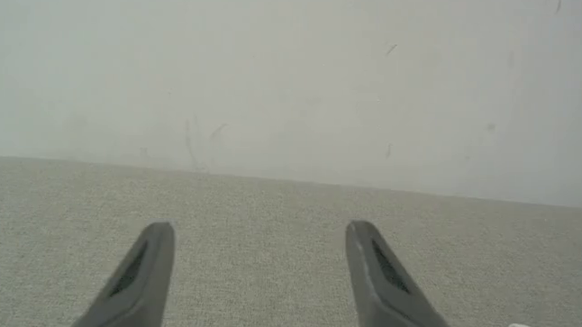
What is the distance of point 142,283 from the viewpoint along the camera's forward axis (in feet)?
0.265

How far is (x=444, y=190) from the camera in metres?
0.636

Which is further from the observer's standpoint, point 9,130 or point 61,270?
point 9,130

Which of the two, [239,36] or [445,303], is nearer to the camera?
[445,303]

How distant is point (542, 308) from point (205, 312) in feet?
0.740

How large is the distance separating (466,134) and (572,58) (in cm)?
15.3

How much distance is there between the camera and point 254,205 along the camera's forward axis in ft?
1.285

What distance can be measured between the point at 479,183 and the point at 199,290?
0.484m

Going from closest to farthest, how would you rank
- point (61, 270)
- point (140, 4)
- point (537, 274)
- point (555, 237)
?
point (61, 270) → point (537, 274) → point (555, 237) → point (140, 4)

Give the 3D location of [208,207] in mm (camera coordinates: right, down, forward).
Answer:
(-72, 39, 380)

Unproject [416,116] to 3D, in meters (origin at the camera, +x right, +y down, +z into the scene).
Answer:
(0.162, -0.060, 0.582)

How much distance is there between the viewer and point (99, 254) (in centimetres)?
29.8

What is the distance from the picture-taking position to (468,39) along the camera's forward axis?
0.534m

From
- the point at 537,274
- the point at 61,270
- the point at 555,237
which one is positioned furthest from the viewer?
the point at 555,237

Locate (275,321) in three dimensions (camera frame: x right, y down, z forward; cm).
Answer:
(-1.0, 9.4, 26.1)

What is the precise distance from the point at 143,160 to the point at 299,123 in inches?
8.70

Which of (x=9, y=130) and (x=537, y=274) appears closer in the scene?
(x=537, y=274)

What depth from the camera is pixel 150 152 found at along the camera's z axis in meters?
0.600

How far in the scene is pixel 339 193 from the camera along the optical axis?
0.440m

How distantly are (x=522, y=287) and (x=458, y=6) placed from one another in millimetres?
334

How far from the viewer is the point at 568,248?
1.252 feet

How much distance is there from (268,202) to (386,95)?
9.82 inches

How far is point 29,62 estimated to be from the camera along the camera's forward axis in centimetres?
53.3
